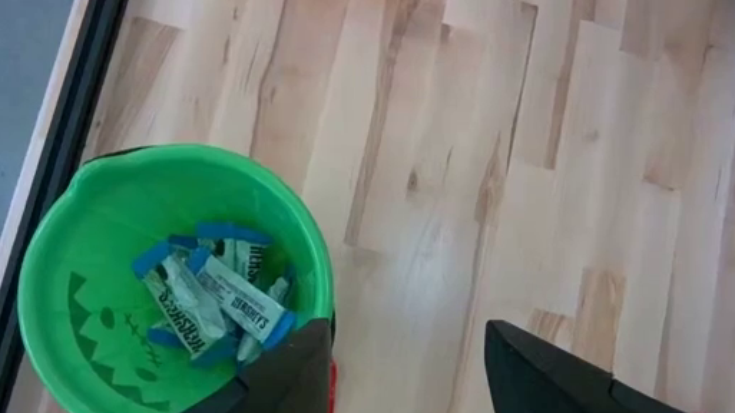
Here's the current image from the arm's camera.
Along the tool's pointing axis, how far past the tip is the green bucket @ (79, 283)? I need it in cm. 16
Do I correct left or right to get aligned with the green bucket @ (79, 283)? left
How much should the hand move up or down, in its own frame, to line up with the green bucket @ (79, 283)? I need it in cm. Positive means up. -5
